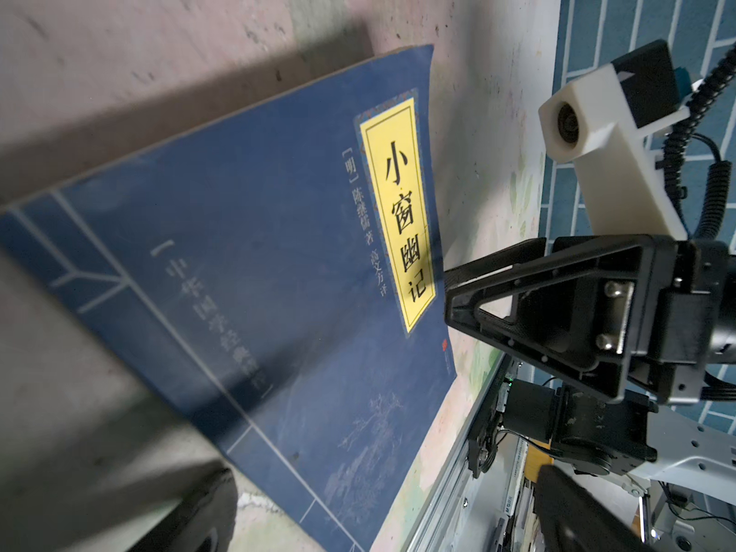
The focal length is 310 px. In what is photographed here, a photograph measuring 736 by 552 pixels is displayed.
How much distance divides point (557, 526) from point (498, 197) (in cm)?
26.9

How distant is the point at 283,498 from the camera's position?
10.2cm

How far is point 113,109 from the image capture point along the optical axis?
0.07 m

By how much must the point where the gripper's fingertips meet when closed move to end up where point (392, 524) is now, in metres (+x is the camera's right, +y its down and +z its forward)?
(0.012, 0.094, 0.101)

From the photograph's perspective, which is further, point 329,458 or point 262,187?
point 329,458

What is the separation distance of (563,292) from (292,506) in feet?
0.46

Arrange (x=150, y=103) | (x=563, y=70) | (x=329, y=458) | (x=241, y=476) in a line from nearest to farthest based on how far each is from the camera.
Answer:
(x=150, y=103) → (x=241, y=476) → (x=329, y=458) → (x=563, y=70)

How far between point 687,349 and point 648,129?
8.3 cm

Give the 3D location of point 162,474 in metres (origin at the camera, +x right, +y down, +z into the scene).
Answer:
(-0.053, 0.048, 0.079)

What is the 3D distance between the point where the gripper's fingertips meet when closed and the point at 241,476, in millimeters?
46

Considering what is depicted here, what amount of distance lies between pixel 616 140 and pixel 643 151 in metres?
0.01

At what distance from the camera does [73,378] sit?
6.5 centimetres

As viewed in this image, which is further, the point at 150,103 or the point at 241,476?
the point at 241,476

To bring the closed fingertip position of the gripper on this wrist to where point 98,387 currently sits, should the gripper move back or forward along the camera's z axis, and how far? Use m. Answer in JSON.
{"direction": "back", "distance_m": 0.021}

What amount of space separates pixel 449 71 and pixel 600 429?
1.076 ft

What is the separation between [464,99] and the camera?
207 mm

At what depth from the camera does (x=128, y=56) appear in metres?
0.07

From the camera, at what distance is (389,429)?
15.3cm

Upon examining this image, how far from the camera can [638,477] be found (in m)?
0.27

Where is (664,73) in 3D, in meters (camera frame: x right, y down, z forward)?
(0.120, -0.075, 0.125)

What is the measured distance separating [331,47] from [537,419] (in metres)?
0.38

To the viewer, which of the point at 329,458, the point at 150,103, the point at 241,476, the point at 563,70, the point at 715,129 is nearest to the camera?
the point at 150,103

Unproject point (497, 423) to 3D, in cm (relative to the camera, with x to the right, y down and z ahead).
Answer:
(15.5, 16.6, 35.0)

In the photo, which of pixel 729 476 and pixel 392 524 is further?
pixel 729 476

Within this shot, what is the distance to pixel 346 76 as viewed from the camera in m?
0.10

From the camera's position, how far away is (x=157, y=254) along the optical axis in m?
0.07

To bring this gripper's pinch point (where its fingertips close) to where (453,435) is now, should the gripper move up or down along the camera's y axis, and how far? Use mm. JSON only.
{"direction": "down", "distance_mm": 80}
